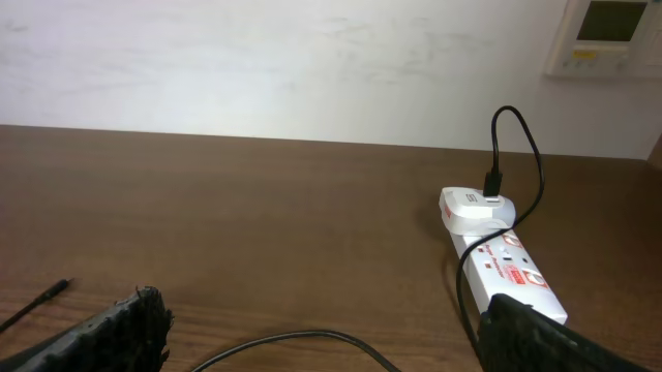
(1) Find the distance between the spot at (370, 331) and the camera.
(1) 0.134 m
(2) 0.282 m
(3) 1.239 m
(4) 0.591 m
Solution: 2
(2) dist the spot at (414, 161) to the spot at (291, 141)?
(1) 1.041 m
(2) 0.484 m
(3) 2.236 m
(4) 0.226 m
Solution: 4
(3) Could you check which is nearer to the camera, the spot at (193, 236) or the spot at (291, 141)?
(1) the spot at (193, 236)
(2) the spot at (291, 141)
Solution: 1
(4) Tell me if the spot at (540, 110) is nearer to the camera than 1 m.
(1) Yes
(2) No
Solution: 1
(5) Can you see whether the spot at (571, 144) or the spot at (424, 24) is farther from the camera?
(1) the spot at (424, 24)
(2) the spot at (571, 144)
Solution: 2
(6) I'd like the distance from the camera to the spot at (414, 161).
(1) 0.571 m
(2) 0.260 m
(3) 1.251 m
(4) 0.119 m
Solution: 1
